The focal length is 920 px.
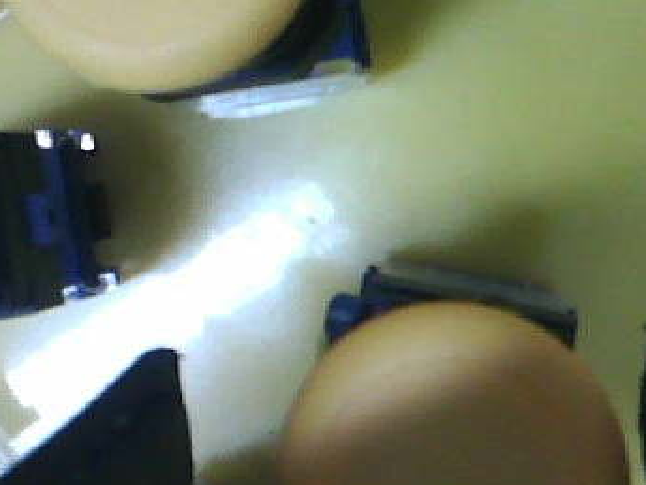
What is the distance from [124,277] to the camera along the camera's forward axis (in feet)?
0.60

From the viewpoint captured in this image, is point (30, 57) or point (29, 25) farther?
point (30, 57)

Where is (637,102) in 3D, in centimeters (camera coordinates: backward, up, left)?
(-16.8, 2.6, -5.9)

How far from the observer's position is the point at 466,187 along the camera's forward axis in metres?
0.17

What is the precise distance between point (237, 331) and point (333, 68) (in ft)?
0.19

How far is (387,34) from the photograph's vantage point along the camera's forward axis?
0.17 metres

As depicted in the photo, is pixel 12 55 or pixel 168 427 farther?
pixel 12 55

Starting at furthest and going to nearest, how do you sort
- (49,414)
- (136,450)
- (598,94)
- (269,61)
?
(49,414) → (598,94) → (269,61) → (136,450)

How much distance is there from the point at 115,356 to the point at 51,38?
90mm

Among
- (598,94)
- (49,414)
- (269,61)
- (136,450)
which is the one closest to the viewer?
(136,450)

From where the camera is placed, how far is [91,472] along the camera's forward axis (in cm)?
8.8

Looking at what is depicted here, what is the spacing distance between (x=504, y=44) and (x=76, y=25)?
3.54 inches

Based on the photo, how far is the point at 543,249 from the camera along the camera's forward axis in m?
0.17

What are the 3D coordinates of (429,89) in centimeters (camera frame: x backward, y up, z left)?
(-17.3, 2.9, -2.0)

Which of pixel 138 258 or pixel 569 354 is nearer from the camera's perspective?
pixel 569 354

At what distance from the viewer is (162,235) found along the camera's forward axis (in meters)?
0.18

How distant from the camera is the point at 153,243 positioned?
0.18 metres

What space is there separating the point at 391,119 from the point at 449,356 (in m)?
0.08

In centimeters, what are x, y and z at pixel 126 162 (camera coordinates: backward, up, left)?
(-18.3, 1.6, 3.8)

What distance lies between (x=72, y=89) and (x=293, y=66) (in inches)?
2.28

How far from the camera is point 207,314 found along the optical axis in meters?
0.18

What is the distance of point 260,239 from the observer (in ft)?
0.59
